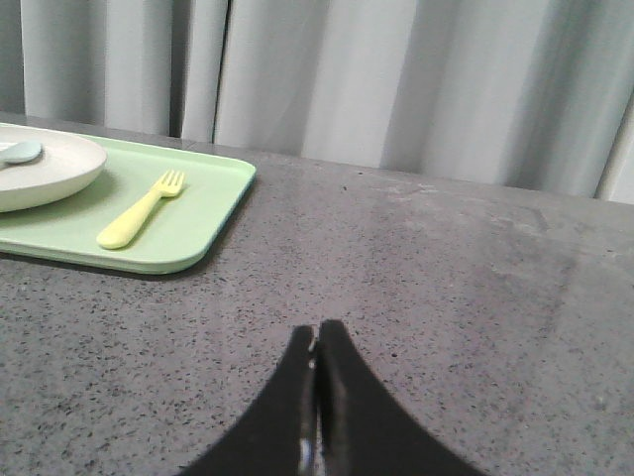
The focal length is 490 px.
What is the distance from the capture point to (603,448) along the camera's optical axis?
0.234 meters

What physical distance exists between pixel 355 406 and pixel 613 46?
660mm

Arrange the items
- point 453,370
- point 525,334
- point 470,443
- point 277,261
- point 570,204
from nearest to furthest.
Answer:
1. point 470,443
2. point 453,370
3. point 525,334
4. point 277,261
5. point 570,204

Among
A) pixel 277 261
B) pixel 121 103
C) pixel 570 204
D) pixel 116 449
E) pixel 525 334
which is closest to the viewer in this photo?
pixel 116 449

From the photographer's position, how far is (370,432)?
0.070 meters

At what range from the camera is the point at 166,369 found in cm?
24.3

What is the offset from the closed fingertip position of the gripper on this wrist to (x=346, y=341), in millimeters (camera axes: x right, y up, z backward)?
(4, 8, 15)

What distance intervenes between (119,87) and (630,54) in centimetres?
63.8

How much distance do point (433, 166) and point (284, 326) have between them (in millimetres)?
428

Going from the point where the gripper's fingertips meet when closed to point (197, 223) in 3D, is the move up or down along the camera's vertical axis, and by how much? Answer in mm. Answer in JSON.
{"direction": "up", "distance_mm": 34}

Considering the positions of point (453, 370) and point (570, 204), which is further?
point (570, 204)

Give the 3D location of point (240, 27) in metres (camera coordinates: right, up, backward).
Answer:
(-0.090, 0.243, -0.600)

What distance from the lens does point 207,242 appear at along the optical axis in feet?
1.149

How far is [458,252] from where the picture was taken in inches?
16.96

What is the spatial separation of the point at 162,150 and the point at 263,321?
33.7 centimetres

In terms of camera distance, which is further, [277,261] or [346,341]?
[277,261]

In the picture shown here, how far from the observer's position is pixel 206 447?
0.203m

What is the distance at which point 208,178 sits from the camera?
519 mm

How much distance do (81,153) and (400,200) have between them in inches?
13.16

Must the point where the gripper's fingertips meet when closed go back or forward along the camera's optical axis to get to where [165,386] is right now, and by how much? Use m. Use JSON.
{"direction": "forward", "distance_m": 0.116}

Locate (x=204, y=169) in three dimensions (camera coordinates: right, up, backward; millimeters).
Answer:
(-123, 64, -546)

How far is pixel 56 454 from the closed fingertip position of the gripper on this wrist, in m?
0.139

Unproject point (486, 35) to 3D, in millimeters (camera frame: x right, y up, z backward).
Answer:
(205, 227, -585)

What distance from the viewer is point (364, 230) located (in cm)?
44.8

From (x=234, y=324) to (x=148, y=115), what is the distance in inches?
18.67

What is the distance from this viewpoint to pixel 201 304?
299mm

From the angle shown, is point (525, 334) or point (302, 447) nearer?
point (302, 447)
